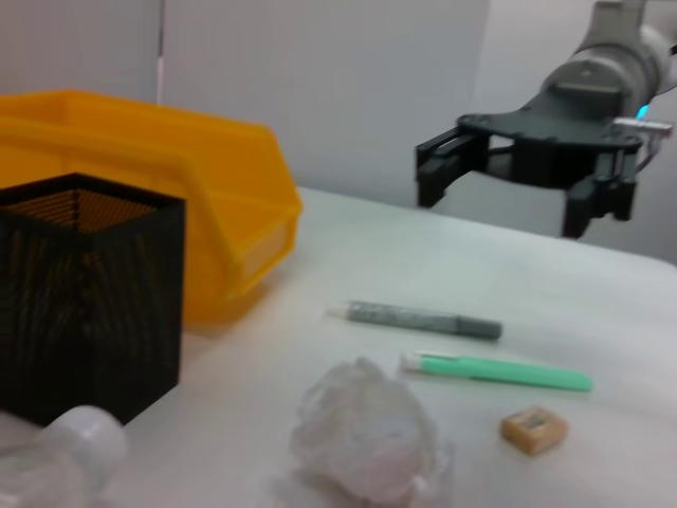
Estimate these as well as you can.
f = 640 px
Is pixel (x=204, y=378) or is pixel (x=430, y=16) the farther one from the camera?

pixel (x=430, y=16)

As seen in the photo, which lies farther from the camera: pixel (x=447, y=395) or pixel (x=113, y=261)?

pixel (x=447, y=395)

What depth would a depth sensor at the camera report for pixel (x=525, y=344)? Answer in cm.

about 47.9 cm

depth check: pixel (x=260, y=332) vs pixel (x=618, y=240), which is farther

pixel (x=618, y=240)

